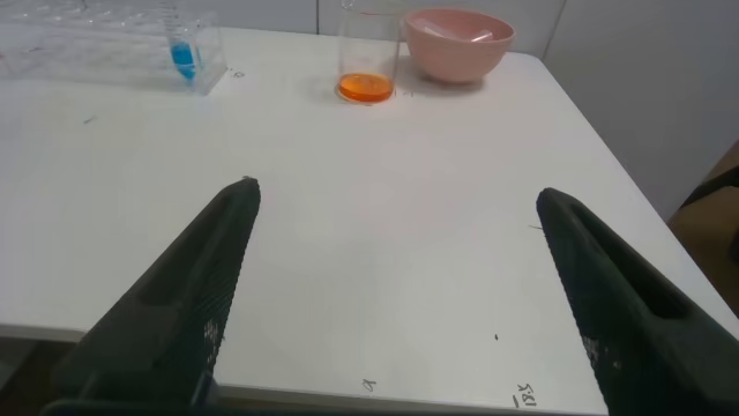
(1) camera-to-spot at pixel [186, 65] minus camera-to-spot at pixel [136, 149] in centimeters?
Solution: ~7.7 cm
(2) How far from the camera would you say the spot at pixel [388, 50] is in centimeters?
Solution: ~43.9 cm
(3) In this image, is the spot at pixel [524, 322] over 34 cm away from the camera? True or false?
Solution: false
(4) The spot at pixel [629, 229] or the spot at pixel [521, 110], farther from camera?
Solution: the spot at pixel [521, 110]
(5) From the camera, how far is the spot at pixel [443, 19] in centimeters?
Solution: ~56.3 cm
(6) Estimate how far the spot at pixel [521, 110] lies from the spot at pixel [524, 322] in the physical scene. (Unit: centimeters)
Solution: ~33.0 cm
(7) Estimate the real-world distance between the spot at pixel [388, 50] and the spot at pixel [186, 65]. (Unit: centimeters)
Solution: ~24.1 cm
